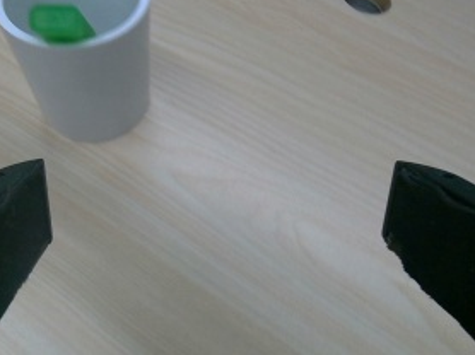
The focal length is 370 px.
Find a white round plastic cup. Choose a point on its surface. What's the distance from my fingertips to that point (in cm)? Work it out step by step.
Where the fingertips would meet: pixel (213, 171), depth: about 11.2 cm
White round plastic cup: pixel (87, 75), depth: about 20.4 cm
Forward = object depth - fingertip depth = 20.4 - 11.2 = 9.2 cm
Right of the fingertips: about -6.1 cm
Down from the fingertips: about -4.7 cm
Distance = sqrt(forward^2 + right^2 + down^2) = sqrt(9.2^2 + (-6.1)^2 + (-4.7)^2) = 12.0 cm
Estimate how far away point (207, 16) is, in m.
0.341
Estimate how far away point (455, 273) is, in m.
0.071
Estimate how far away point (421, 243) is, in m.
0.079
